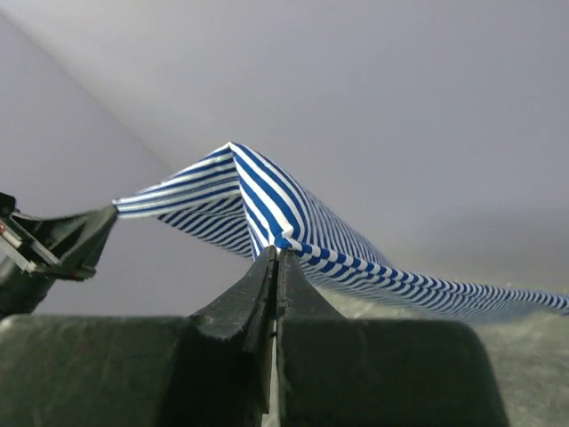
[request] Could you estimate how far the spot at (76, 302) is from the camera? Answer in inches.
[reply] It's about 28.6 inches away.
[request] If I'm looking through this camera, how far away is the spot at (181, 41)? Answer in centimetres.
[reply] Estimated at 52.1 centimetres.
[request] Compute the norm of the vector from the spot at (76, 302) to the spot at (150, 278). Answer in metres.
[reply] The distance is about 0.164 metres.
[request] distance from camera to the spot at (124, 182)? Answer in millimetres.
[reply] Close to 812 millimetres.
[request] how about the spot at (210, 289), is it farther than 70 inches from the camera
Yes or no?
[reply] No.
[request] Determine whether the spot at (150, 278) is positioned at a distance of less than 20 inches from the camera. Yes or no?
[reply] No.
